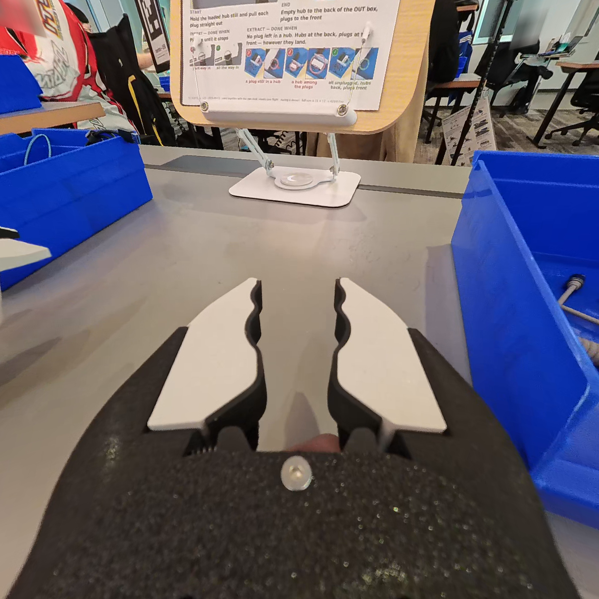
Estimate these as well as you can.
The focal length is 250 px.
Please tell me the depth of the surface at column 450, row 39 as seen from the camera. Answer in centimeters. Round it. 139 centimeters
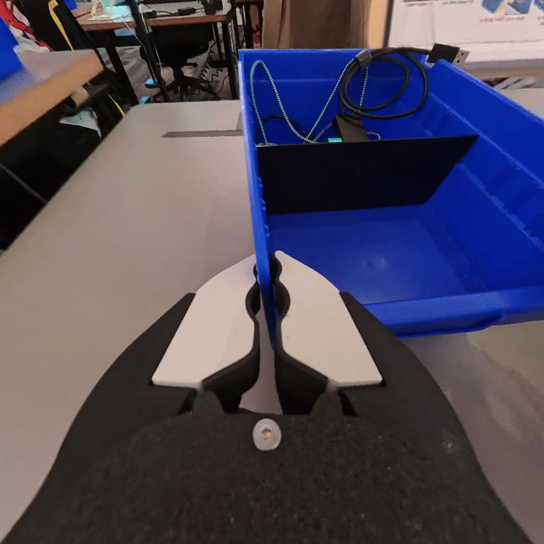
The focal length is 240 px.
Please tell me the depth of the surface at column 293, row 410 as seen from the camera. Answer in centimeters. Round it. 19 centimeters
